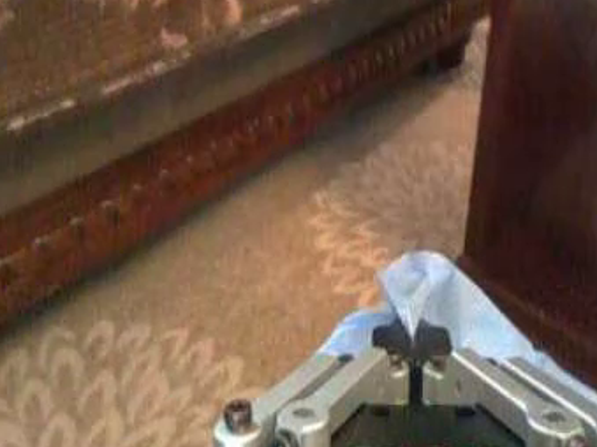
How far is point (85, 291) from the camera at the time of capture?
82.9 centimetres

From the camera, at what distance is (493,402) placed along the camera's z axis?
0.456 ft

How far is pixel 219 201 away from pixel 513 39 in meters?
0.527

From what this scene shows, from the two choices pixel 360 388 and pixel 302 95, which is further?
pixel 302 95

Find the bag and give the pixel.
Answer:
[418, 287]

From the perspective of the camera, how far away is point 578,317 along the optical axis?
0.663 meters

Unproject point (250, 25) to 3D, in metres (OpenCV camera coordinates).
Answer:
(-0.055, -0.179, 0.690)

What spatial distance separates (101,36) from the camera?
57.0cm

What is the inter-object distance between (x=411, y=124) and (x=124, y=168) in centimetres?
62.9

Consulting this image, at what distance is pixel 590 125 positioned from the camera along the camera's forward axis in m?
0.929

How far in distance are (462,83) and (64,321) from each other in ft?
3.020

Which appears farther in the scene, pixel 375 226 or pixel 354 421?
pixel 375 226

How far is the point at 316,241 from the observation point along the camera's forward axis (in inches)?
35.53

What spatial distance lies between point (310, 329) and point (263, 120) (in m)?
0.256

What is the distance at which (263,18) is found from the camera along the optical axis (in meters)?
0.699

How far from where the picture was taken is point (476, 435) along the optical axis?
130mm

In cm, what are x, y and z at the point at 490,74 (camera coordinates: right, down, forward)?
(22.2, -12.9, 63.3)

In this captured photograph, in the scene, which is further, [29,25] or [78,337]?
[78,337]
